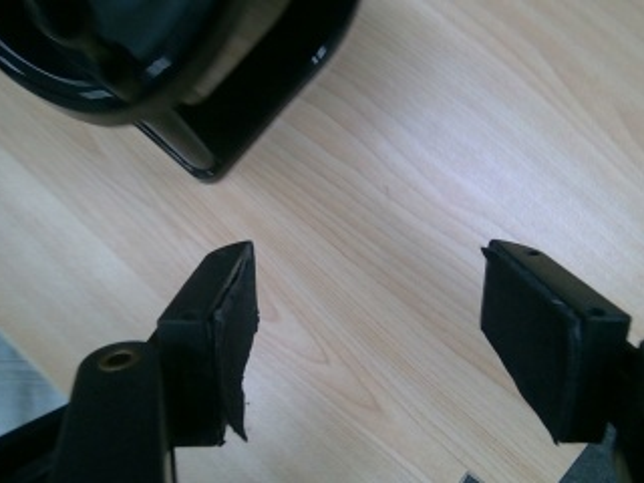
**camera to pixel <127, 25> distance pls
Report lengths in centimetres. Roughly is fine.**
About 16 centimetres from the camera.

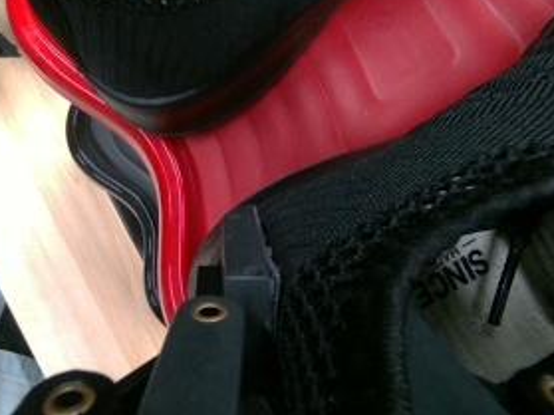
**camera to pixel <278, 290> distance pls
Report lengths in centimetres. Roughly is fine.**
About 8 centimetres from the camera.

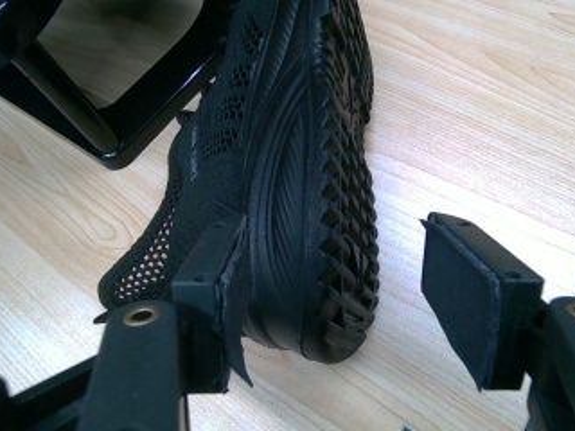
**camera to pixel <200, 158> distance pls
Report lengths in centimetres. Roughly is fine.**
About 18 centimetres from the camera.

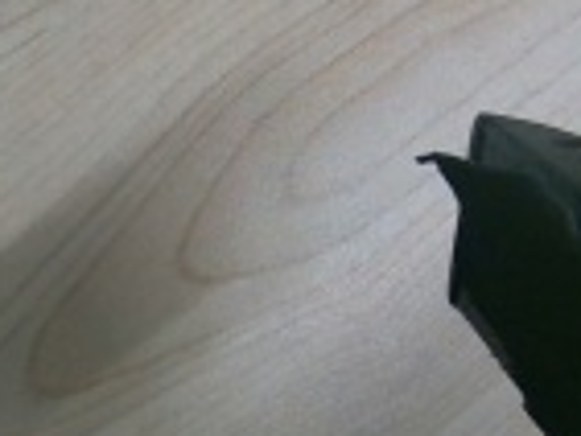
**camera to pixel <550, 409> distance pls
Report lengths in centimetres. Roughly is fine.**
About 9 centimetres from the camera.

